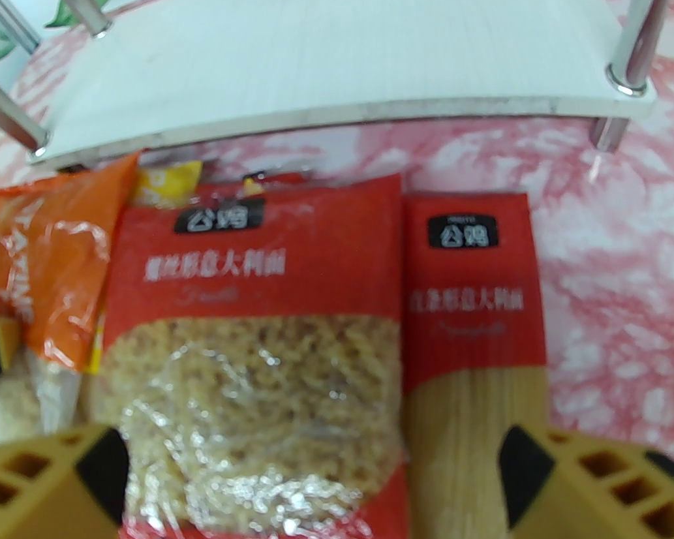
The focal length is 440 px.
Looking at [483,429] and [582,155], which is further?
[582,155]

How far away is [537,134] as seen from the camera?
0.898 ft

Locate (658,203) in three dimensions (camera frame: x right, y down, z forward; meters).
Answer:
(0.224, -0.042, 0.233)

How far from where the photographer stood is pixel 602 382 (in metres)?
0.21

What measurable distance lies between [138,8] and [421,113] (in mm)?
337

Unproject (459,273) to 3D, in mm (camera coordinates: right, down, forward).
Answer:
(64, 2, 223)

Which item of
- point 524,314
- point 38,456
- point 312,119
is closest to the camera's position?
point 38,456

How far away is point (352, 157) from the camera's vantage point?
301mm

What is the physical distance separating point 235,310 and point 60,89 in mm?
334

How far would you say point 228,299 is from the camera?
198 millimetres

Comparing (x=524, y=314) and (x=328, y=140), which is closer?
(x=524, y=314)

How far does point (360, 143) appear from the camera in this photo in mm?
304

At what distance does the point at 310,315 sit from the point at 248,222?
0.06 metres

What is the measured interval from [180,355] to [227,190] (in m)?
0.12

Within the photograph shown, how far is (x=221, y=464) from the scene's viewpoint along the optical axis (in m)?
0.17

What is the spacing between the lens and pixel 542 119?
0.28m

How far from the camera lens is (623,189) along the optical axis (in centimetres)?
24.4

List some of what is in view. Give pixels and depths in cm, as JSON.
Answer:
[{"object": "red bag", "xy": [256, 337], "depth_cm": 19.2}, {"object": "red spaghetti pack", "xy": [474, 356], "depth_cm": 20.7}]
